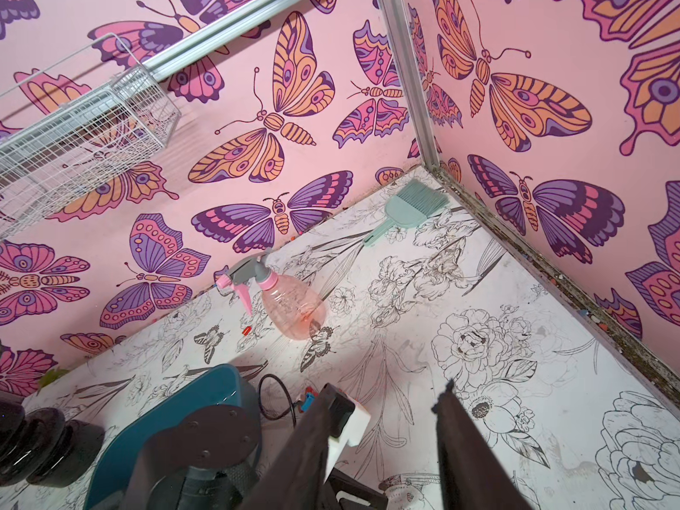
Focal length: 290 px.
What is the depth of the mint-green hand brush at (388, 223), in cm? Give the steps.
Actual span ≈ 18.7 cm
Edges: (364, 243), (432, 189)
Span in the image = √((432 − 364)² + (243 − 189)²) = 87 px
Distance = focal length × actual span / span in the image = 290 × 18.7 / 87 = 62.3 cm
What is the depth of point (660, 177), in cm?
25.9
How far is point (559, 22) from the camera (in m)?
0.277
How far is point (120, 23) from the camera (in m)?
0.453
